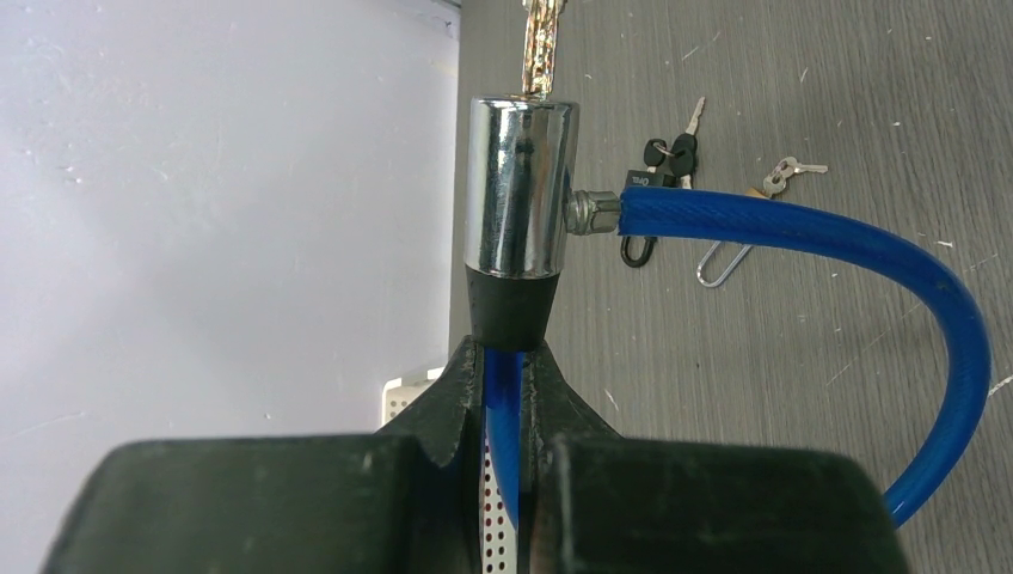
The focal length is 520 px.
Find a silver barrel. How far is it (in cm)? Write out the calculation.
Location: (522, 136)
Endpoints: (512, 278), (525, 99)
Apparent size = √((525 − 512)² + (278 − 99)²) = 179 px
True size ≈ 3.9 cm
Depth = focal length × true size ÷ apparent size = 520 × 3.9 ÷ 179 = 11.3 cm
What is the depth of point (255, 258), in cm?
66.1
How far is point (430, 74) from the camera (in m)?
0.850
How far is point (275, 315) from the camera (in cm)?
66.4
